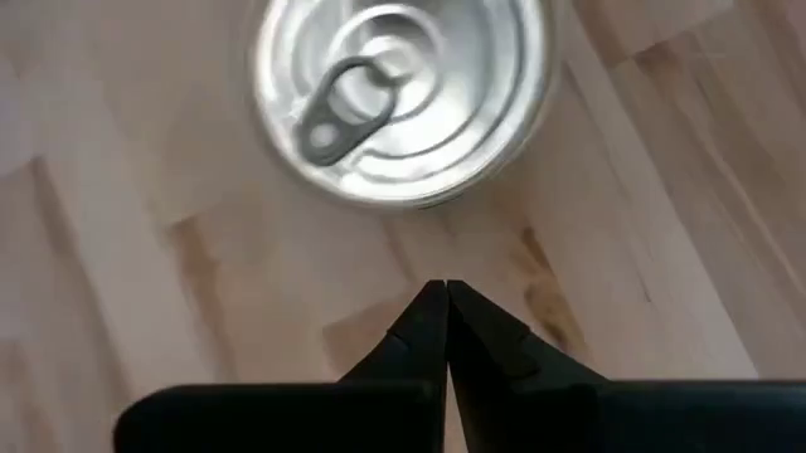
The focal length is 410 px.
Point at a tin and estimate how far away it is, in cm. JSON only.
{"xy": [403, 93], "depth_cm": 14.4}
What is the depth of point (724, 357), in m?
0.131
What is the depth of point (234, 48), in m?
0.164
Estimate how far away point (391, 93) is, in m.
0.145
